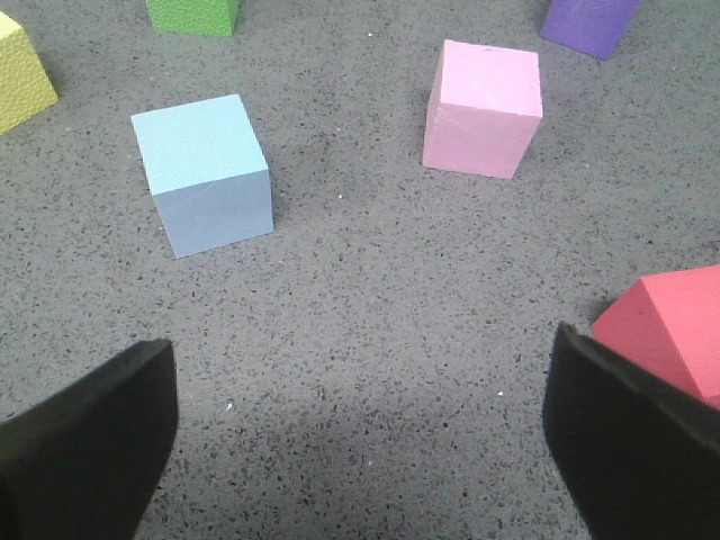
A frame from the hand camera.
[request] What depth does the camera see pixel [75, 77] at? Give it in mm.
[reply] 399mm
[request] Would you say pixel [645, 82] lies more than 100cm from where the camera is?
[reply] no
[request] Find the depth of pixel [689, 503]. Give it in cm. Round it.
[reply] 7cm
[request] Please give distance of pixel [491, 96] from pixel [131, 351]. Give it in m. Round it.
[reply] 0.29m
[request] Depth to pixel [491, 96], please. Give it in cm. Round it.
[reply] 34cm
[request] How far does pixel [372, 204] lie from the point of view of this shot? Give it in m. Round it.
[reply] 0.36m
